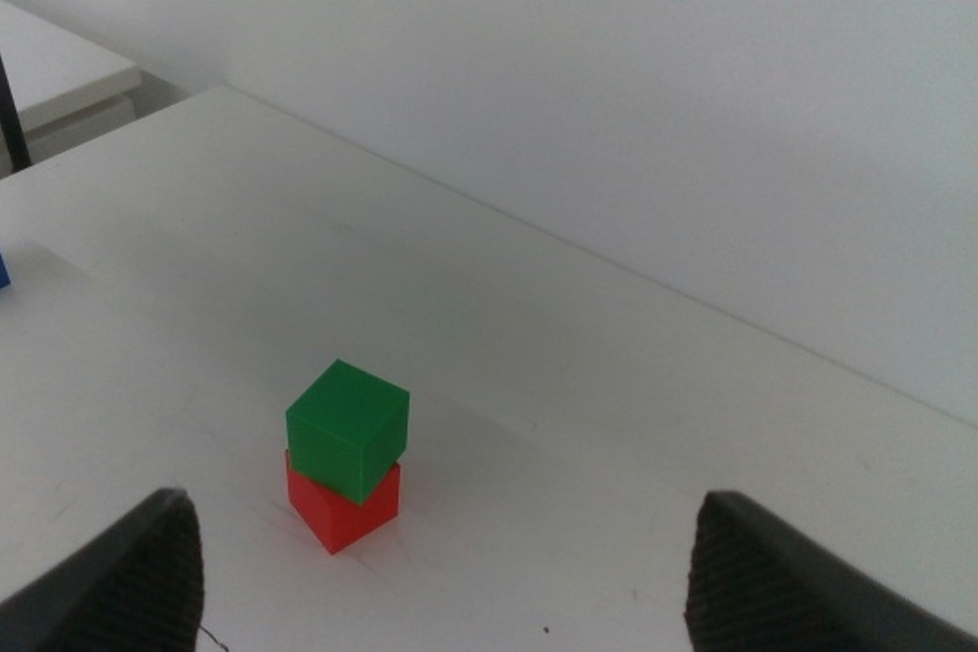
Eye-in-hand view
Relative to the end effector, the green cube falls on the left.
For the fingertips to be even with the green cube, the arm must advance 302 millimeters.
